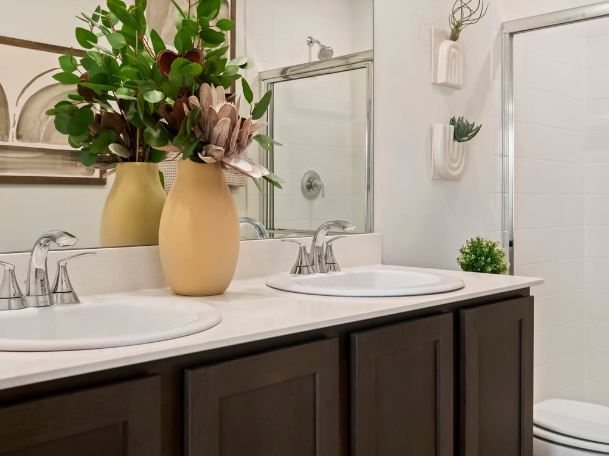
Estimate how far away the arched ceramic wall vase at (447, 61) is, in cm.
199.6
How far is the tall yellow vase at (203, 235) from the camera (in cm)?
122.6
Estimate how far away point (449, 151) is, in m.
1.989
